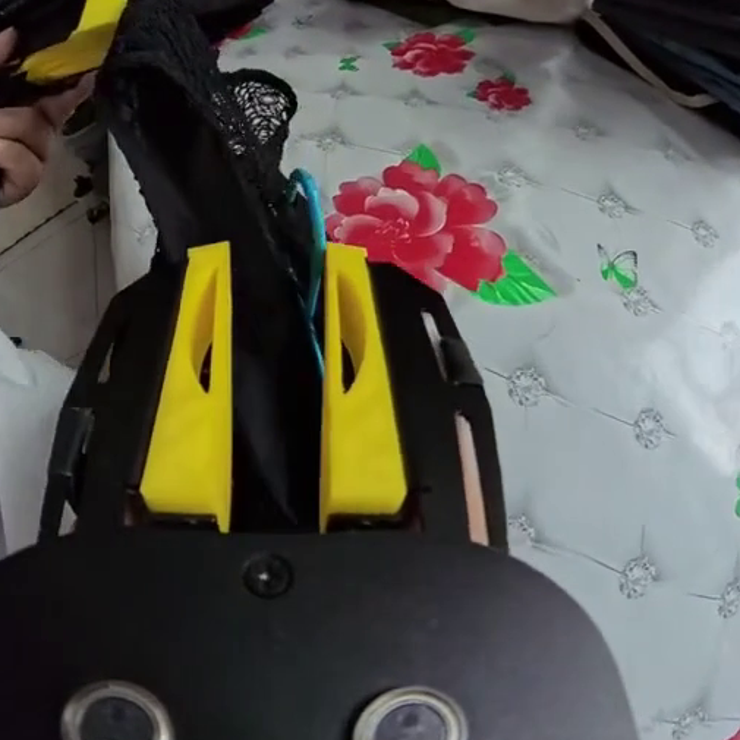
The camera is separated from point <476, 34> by 581 mm.
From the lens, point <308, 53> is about 631 mm away.
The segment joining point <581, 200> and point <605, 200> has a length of 33 mm.
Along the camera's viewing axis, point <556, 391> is 379 mm out.
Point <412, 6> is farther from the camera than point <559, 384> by 245 mm.
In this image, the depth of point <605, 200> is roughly 437 mm.
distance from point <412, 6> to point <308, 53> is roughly 253 mm
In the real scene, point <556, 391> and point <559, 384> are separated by 8 mm, point to point.
